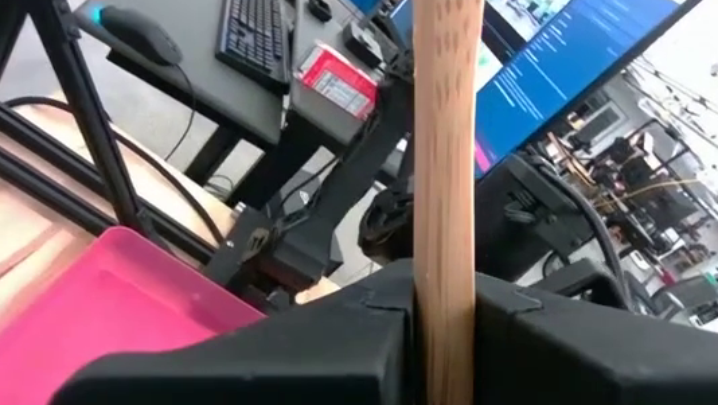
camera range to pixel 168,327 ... 0.523 m
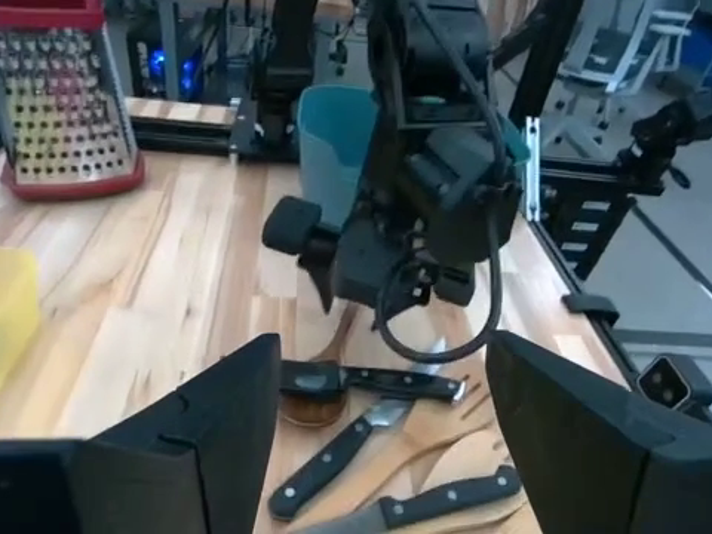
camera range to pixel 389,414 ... 0.393 m
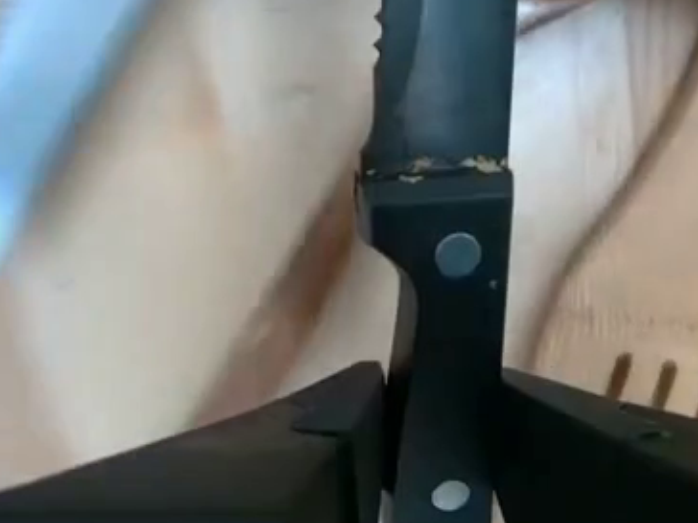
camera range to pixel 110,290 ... 0.140 m
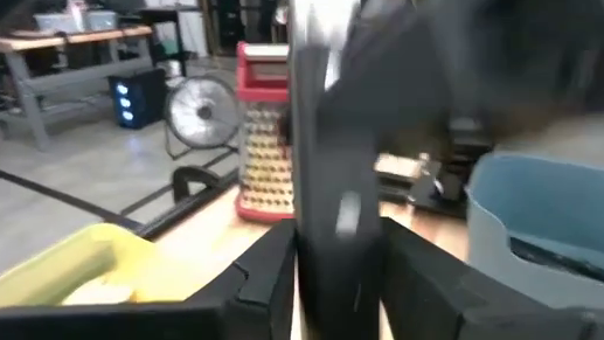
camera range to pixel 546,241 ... 0.518 m
